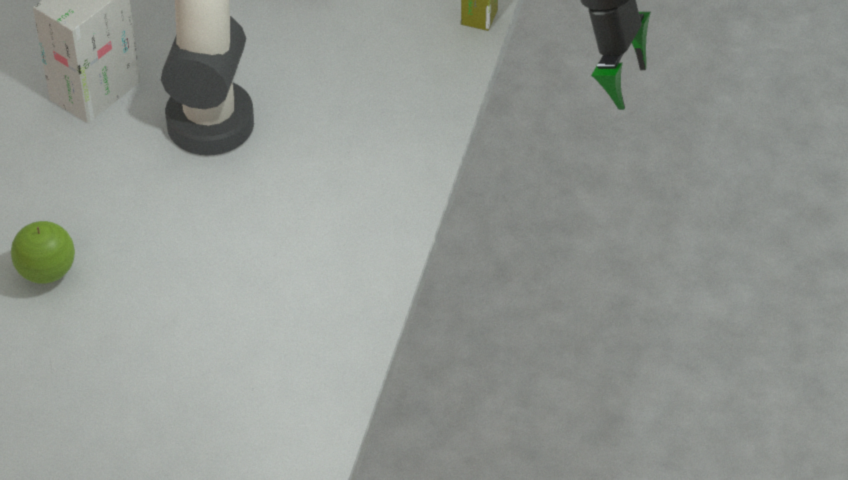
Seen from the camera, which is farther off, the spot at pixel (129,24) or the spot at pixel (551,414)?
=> the spot at pixel (551,414)
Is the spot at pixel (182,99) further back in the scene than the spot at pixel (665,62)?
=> no
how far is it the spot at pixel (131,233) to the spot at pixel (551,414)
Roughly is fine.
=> 1.0 metres
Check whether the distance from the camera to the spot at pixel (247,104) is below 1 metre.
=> no
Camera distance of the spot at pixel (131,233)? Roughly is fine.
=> 2.6 metres
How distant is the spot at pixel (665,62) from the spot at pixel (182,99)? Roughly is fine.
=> 1.5 metres
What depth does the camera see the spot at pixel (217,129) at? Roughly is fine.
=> 2.7 metres
